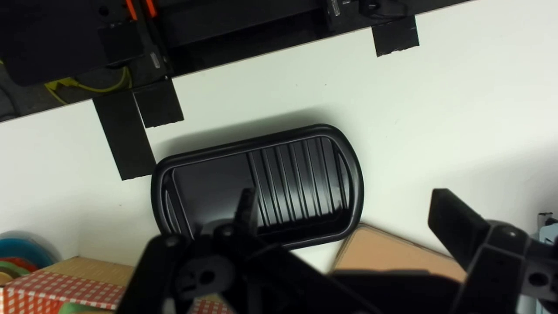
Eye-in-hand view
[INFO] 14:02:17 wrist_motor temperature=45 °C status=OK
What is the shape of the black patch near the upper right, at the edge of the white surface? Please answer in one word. Rectangular
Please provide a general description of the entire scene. The photograph shows a white surface viewed from above, with a black object that has a partly ridged interior lying near the centre. Dark gripper parts intrude along the bottom edge, and brown material and a red-and-white checked pattern are visible in the lower part of the view. Dark equipment and cables lie beyond the far edge of the surface.
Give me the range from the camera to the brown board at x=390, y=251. 426 mm
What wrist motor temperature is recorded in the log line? The recorded wrist motor temperature is 45 °C.
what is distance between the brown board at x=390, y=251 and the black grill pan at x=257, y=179 202 mm
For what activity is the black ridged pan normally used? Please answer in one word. Cooking
